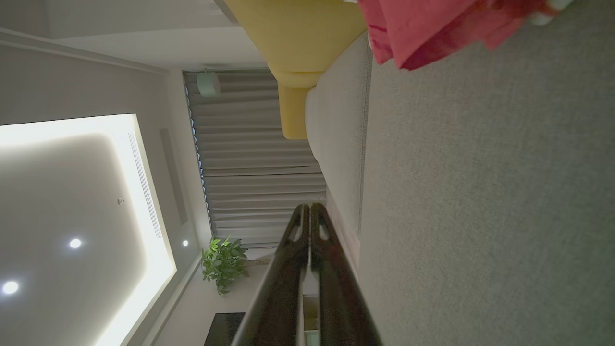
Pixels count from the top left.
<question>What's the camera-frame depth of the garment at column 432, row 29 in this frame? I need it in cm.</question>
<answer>Roughly 10.0 cm from the viewpoint.</answer>
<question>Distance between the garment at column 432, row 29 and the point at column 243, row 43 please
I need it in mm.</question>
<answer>Around 2261 mm.</answer>
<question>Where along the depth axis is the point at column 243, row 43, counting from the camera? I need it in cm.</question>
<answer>I'd say 194.2 cm.</answer>
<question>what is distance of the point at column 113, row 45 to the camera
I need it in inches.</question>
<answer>I'd say 71.5 in.</answer>
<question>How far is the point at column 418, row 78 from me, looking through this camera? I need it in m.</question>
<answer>Close to 0.206 m.</answer>
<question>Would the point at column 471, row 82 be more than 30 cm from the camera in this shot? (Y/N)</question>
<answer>N.</answer>
